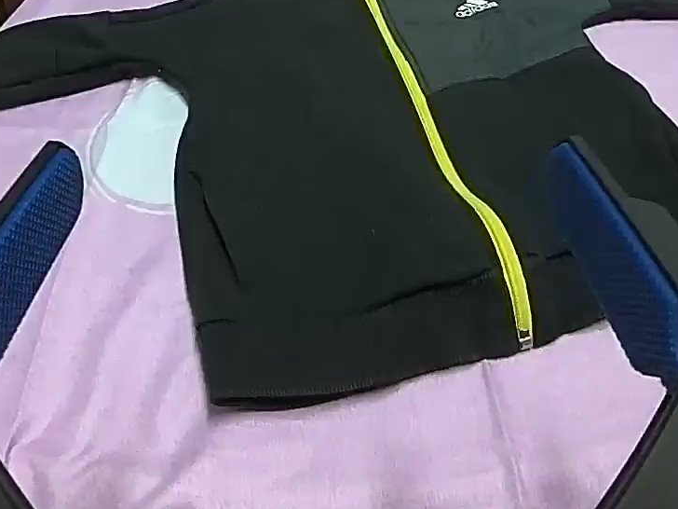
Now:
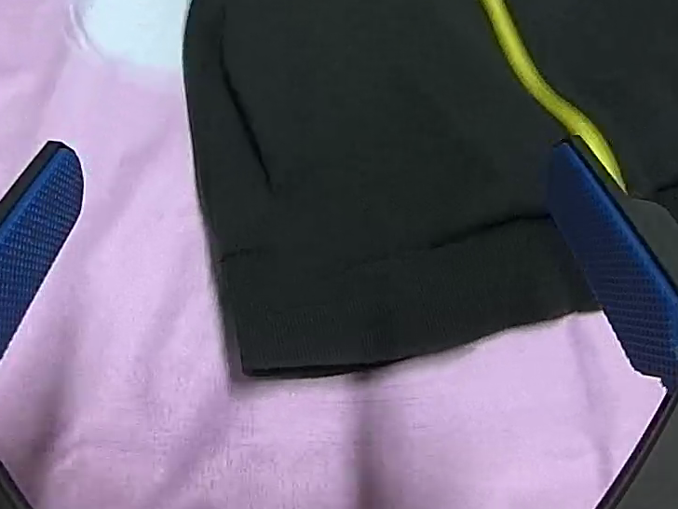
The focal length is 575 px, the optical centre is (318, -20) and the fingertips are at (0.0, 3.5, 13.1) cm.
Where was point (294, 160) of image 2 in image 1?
[257, 262]
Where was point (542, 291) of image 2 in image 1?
[452, 345]
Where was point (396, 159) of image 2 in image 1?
[332, 254]
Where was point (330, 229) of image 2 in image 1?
[276, 307]
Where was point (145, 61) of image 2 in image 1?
[145, 196]
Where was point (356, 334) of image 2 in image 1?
[301, 375]
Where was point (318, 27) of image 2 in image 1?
[277, 159]
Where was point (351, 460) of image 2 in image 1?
[300, 471]
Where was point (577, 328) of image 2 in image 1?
[489, 371]
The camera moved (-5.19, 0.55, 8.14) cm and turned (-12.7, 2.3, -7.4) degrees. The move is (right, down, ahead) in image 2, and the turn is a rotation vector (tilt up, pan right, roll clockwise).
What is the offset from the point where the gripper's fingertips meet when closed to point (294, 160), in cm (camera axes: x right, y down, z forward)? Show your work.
In image 1: (257, 262)
Lens distortion: too large to triangulate
Depth ≈ 23.1 cm
Right of the camera ≈ -1.0 cm
Down from the camera ≈ 7.5 cm
Offset = (right, down, depth) - fingertips = (-1.0, 7.5, 23.1) - (0.0, 3.5, 13.1) = (-1.0, 4.0, 10.0) cm
Between the fingers? no
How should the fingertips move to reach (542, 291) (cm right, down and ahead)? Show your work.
In image 1: (452, 345)
Lens distortion: too large to triangulate
Depth ≈ 18.6 cm
Right of the camera ≈ 8.6 cm
Down from the camera ≈ 12.0 cm
Offset = (right, down, depth) - fingertips = (8.6, 12.0, 18.6) - (0.0, 3.5, 13.1) = (8.6, 8.5, 5.5) cm
Between the fingers? no
